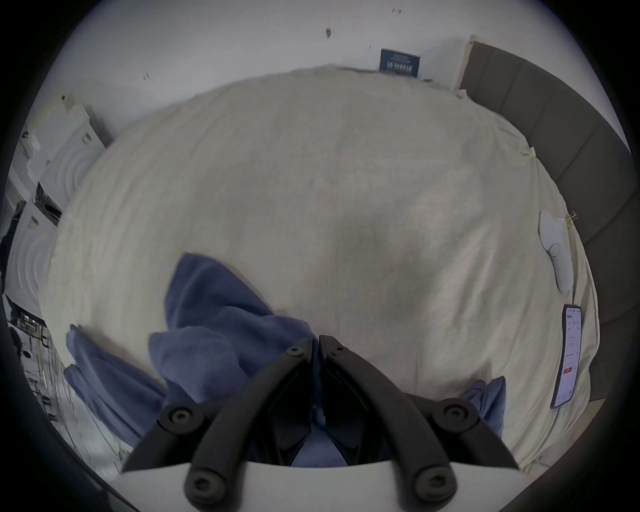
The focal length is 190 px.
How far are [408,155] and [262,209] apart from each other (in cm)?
19.7

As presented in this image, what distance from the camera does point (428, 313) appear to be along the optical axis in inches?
5.52

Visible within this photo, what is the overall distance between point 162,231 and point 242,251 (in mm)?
132

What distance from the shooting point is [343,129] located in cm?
24.0

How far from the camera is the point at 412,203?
18.0 centimetres

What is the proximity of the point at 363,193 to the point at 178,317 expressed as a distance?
8.67 inches

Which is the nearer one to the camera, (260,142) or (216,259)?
(216,259)

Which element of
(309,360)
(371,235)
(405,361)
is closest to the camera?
(309,360)

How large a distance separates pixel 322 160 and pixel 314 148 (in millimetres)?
29

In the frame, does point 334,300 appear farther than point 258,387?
Yes

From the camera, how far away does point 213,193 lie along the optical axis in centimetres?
20.2

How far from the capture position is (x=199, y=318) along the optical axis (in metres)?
0.142

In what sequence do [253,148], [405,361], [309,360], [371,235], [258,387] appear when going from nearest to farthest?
[258,387], [309,360], [405,361], [371,235], [253,148]

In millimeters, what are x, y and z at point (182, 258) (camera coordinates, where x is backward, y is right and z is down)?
(-167, -146, 3)

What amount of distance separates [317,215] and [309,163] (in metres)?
0.079

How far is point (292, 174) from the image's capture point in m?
0.204

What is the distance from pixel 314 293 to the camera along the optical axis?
153mm

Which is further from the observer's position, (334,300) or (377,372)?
(334,300)

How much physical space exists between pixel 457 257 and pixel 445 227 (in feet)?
0.114

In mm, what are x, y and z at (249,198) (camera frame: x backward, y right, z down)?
(-194, -79, -65)

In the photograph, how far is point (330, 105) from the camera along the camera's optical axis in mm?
283

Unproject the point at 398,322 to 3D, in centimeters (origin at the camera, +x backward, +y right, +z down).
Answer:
(-14.0, 6.4, 5.4)

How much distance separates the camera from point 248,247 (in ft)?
0.562
